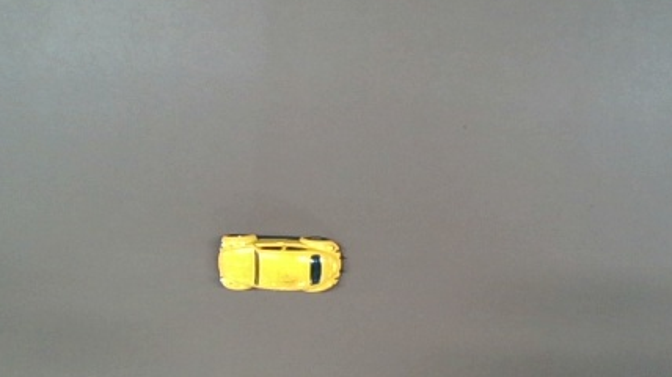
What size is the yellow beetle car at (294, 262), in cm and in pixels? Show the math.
Actual size ≈ 10.5 cm
Edges: (218, 261), (341, 264)
Size in pixels = sqrt((341 - 218)^2 + (264 - 261)^2) = 123 px
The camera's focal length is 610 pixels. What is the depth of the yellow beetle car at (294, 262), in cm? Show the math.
Distance = focal length * actual size / size in pixels = 610 * 10.5 / 123 = 52.1 cm
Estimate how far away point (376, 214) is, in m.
0.531
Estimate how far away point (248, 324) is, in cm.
55.3
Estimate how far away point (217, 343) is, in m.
0.557
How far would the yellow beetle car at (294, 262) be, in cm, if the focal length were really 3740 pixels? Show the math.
Distance = focal length * actual size / size in pixels = 3740 * 10.5 / 123 = 319.3 cm
